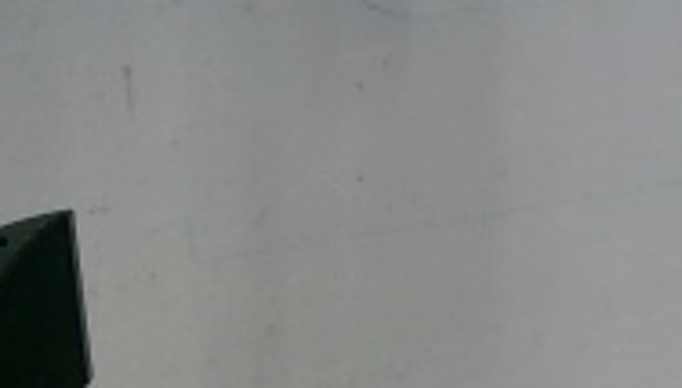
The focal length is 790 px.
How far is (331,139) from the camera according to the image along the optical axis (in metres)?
0.264

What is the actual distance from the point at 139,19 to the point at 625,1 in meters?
0.169

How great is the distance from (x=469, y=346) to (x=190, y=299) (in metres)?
0.104

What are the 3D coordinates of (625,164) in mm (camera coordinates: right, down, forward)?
(105, -11, 294)

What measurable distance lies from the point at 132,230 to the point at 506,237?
13.1cm

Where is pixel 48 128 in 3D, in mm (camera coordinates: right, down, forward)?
(-90, -20, 240)

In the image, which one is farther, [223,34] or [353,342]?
[353,342]

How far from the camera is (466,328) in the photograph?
11.39 inches

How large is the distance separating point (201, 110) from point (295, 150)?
1.32 inches

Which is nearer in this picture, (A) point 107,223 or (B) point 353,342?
(A) point 107,223

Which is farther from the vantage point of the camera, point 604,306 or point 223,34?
point 604,306

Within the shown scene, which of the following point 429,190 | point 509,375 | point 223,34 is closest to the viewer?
point 223,34

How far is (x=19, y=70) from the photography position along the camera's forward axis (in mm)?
235

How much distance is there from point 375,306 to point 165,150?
91 millimetres

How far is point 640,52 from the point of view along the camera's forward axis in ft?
0.945

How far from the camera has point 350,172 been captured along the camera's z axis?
267mm

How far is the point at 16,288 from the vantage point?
0.083 meters

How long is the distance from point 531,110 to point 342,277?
8.9 cm

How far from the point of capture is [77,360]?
0.346ft

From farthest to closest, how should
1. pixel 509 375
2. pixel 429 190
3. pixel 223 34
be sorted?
pixel 509 375, pixel 429 190, pixel 223 34

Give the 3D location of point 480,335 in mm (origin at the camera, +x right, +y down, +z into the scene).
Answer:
(51, 52, 291)

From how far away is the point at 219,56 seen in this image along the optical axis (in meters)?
0.250

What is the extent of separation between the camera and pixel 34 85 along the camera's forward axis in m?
0.237
